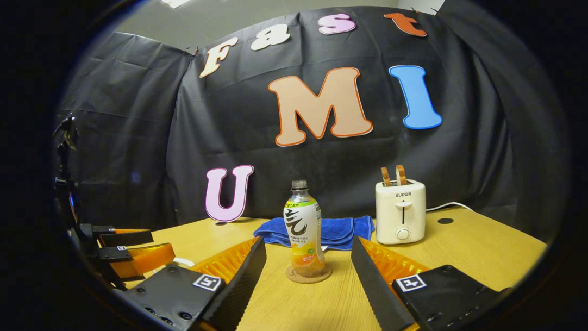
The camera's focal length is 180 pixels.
Question: Check whether the distance from the camera to the surface at (332,230) exceeds 59 cm. Return JSON.
Answer: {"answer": false}

Question: Along the viewing direction, how far away is the surface at (211,124) (centimetres)? Return JSON.
Answer: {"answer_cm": 80.2}

Question: In the actual world, the surface at (247,181) is how far from the surface at (282,137) (centimetres)? Return JSON.
Answer: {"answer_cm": 25.7}

Question: I'd like the distance from the camera to the surface at (247,181). Give it in centimetres. Return JSON.
Answer: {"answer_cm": 72.2}

Question: Depth order question: does the surface at (383,192) come after the surface at (340,129) going away from the camera? Return JSON.
Answer: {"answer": false}

